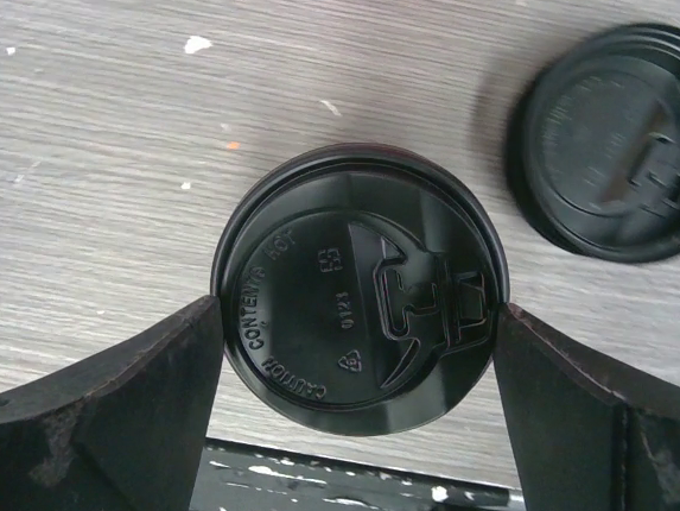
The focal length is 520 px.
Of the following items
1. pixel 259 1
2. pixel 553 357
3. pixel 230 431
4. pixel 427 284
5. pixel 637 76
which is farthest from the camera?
pixel 230 431

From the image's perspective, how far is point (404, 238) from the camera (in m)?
0.14

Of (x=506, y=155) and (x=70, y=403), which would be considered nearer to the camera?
(x=70, y=403)

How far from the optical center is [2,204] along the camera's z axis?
249 millimetres

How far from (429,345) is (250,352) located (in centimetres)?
5.0

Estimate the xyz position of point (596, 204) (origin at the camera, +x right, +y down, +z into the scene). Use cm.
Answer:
(10.6, -2.1, 20.5)

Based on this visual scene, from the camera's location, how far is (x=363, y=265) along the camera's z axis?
0.14 m

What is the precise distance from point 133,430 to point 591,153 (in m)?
0.19

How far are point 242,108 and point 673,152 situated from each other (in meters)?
0.19

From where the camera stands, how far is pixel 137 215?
0.813ft

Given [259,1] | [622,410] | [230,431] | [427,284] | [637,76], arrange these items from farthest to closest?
[230,431], [259,1], [637,76], [427,284], [622,410]

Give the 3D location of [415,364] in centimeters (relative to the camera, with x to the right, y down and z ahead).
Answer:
(2.1, 3.0, 14.2)

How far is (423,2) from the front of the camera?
222 millimetres

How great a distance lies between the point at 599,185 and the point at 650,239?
0.100ft

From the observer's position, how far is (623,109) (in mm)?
201

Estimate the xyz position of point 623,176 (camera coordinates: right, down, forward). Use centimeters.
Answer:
(11.6, -3.2, 20.3)

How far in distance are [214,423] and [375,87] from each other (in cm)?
18.6

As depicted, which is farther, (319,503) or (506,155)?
(319,503)

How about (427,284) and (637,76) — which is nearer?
(427,284)

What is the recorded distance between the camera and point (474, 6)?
221 mm

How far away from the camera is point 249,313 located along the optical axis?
0.473 feet

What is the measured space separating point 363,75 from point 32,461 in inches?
7.93

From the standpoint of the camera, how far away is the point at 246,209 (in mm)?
144
